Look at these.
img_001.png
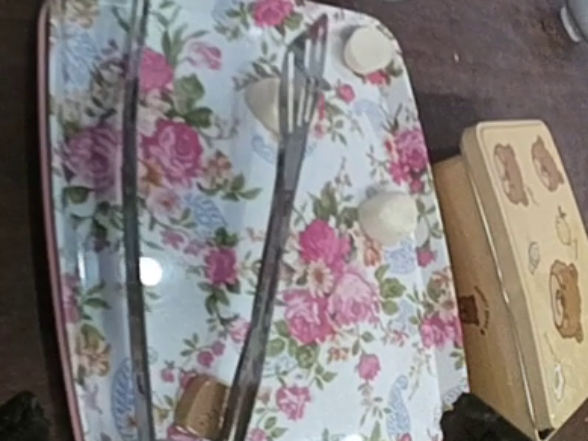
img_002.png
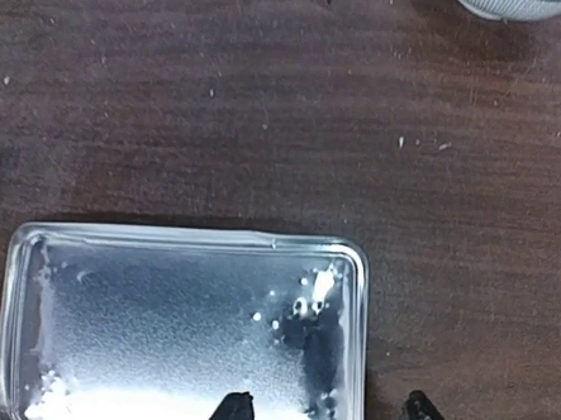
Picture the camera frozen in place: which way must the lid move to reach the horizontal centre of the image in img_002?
right
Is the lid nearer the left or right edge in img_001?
right
